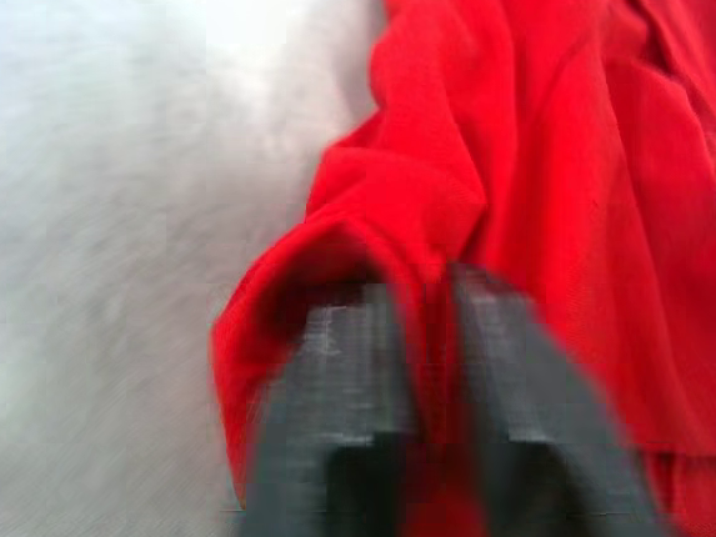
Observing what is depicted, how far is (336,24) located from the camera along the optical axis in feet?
0.44

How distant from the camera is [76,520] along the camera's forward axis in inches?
3.00

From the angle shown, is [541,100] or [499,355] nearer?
[499,355]

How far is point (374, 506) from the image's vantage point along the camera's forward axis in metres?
0.06

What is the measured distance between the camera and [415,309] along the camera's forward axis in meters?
0.08

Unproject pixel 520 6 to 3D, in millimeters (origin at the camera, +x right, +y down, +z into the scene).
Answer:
(48, -77, 142)

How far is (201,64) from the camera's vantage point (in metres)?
0.11

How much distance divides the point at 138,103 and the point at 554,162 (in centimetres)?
9.7

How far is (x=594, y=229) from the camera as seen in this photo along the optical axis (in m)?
0.11

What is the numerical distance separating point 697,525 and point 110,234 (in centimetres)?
13.2

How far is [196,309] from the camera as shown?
0.09 meters

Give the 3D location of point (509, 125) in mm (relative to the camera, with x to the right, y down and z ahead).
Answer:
(38, -36, 121)

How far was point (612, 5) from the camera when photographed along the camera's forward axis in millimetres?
160

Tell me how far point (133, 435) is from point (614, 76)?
16.5 centimetres

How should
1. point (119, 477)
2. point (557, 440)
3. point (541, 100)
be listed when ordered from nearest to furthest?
point (557, 440), point (119, 477), point (541, 100)

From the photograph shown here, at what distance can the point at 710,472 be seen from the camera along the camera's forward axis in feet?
0.35

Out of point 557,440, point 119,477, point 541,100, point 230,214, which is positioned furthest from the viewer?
point 541,100

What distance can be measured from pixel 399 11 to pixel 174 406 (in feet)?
0.37

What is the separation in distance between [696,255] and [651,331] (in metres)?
0.03

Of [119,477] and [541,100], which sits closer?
[119,477]

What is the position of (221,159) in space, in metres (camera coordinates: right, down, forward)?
(-0.029, -0.024, 0.106)

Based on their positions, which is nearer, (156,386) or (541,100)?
(156,386)
